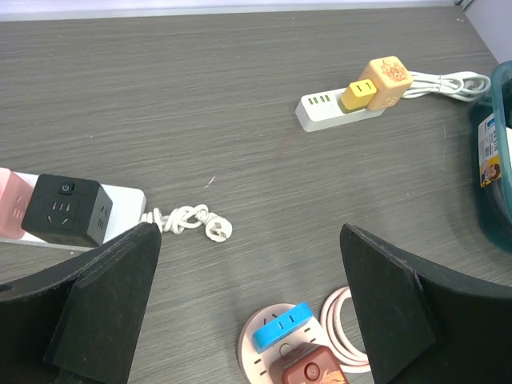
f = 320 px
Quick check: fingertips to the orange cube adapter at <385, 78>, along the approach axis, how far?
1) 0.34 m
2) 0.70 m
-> 1) 0.34 m
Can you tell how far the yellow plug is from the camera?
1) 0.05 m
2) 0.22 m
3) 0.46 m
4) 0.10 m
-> 3) 0.46 m
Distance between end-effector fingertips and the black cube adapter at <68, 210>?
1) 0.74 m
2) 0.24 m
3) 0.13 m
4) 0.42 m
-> 2) 0.24 m
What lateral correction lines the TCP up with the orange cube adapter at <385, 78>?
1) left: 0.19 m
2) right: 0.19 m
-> 2) right: 0.19 m
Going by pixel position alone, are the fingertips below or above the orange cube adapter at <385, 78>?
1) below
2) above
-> 1) below
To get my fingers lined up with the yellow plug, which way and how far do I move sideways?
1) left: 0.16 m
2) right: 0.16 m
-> 2) right: 0.16 m
